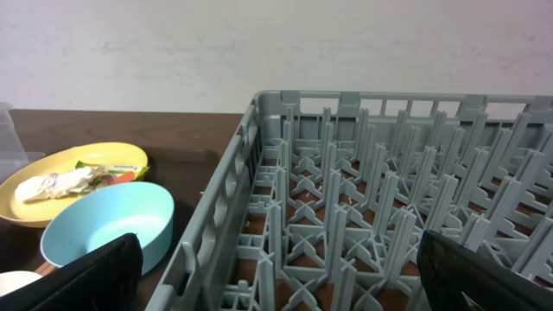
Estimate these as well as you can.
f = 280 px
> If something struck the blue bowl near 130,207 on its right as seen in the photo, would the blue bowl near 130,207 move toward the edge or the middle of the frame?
the edge
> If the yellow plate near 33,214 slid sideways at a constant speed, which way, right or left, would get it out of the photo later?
right
